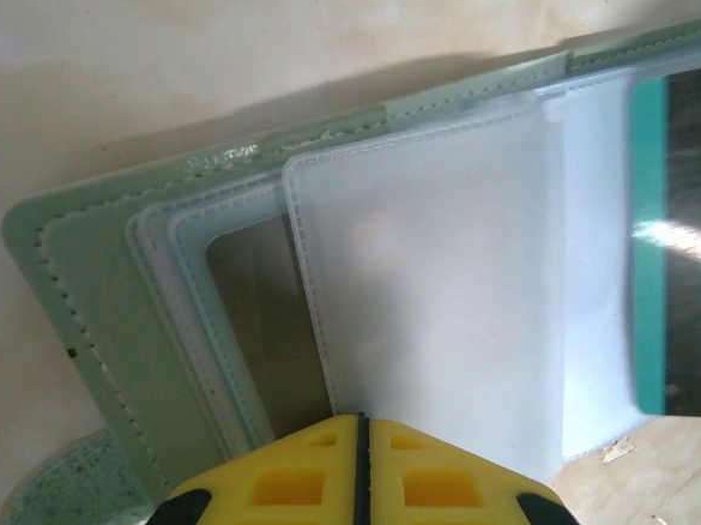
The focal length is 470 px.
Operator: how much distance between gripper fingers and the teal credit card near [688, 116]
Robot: The distance separating the teal credit card near [688, 116] from the fingertips is 9 centimetres.
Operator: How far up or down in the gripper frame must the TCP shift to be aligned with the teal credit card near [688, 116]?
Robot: The up/down offset of the teal credit card near [688, 116] from the tool axis, in the gripper's own frame, is 6 centimetres up.
